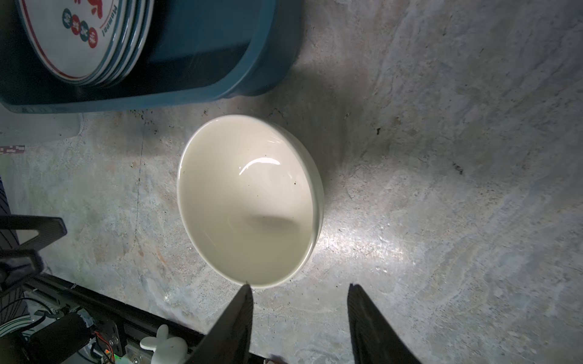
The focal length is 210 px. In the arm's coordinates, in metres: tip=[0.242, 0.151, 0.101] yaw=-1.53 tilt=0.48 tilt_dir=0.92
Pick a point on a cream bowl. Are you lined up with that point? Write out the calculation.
Cream bowl: at (249, 201)
Going straight down, the gripper lands at: (337, 221)
Gap right in the picture ≈ -0.091 m
Gap up in the picture ≈ 0.010 m
Picture right, in the arm's axes = (cos(yaw), sin(yaw)) = (cos(-1.53), sin(-1.53)) = (0.041, -0.999)
Picture up, in the arm's axes = (-sin(yaw), cos(yaw)) = (0.999, 0.041)
Move = gap right × picture right + gap up × picture up = -0.091 × (0.041, -0.999) + 0.010 × (0.999, 0.041) = (0.006, 0.091) m
Goal = tip + move = (0.242, 0.151) + (0.006, 0.091) = (0.248, 0.242) m
Length of the move = √(0.006² + 0.091²) = 0.091 m
Lined up (within 0.02 m)? 0.091 ≥ 0.02, so no
